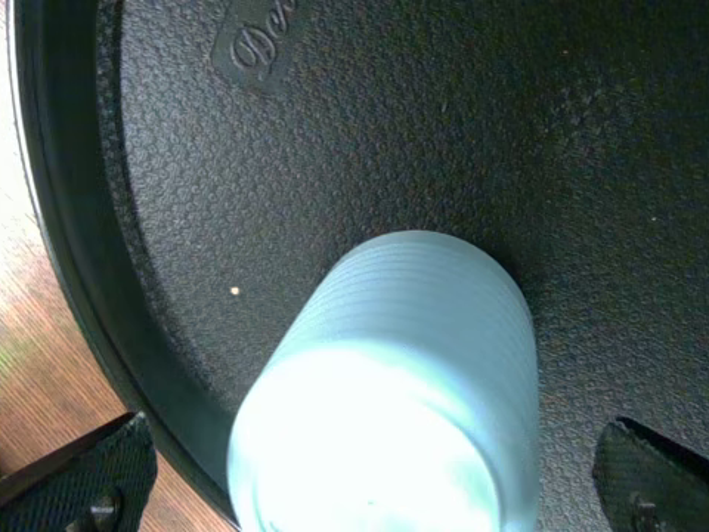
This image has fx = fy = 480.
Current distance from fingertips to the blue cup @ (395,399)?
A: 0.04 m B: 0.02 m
B: 0.02 m
